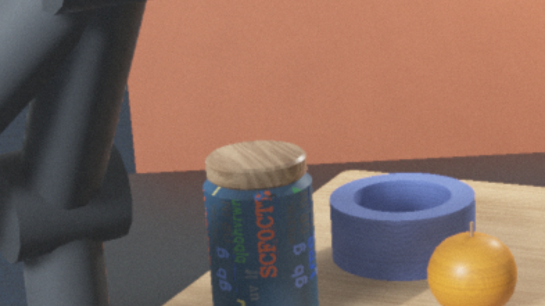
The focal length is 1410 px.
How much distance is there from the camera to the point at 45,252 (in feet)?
2.58

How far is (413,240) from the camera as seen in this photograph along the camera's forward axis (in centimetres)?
103.4

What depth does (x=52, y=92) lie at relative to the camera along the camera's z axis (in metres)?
0.71

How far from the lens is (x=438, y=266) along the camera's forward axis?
95.9 centimetres

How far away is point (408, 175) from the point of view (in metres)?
1.13

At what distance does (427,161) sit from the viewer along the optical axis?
1319mm

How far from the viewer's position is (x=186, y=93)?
65.53 inches

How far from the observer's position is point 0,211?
789 mm

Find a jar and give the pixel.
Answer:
[261,238]
